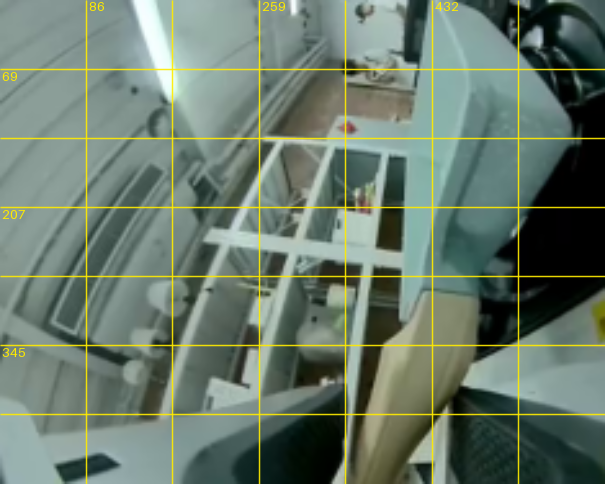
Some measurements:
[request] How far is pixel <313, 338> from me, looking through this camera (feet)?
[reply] 4.3
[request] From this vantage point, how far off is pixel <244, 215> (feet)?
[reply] 5.8
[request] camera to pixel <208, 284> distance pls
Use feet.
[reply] 4.9
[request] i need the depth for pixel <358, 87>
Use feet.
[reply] 12.9
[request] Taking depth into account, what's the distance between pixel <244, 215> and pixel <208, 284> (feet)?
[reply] 1.6
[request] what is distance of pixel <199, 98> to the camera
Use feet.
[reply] 8.6
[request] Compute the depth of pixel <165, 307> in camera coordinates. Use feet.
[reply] 5.0
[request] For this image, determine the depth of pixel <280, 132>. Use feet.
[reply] 11.3
